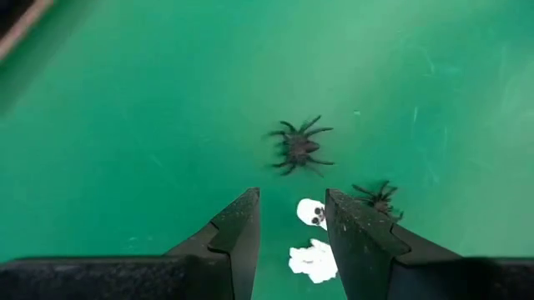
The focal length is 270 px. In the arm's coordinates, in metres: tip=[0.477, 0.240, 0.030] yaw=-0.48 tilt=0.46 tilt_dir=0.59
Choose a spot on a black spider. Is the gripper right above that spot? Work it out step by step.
Black spider: pixel (297, 145)
Going straight down, the gripper lands at: (279, 194)
Error right in the picture ≈ 0.009 m
Error up in the picture ≈ 0.024 m
Picture right, in the arm's axes = (cos(yaw), sin(yaw)) = (cos(-0.48), sin(-0.48)) = (0.887, -0.462)
Picture up, in the arm's axes = (-sin(yaw), cos(yaw)) = (0.462, 0.887)
Move = error right × picture right + error up × picture up = 0.009 × (0.887, -0.462) + 0.024 × (0.462, 0.887) = (0.019, 0.017) m
Target = tip + move = (0.477, 0.240) + (0.019, 0.017) = (0.496, 0.257) m
Distance to move = √(0.019² + 0.017²) = 0.025 m
Lined up (within 0.02 m)? 0.025 ≥ 0.02, so no
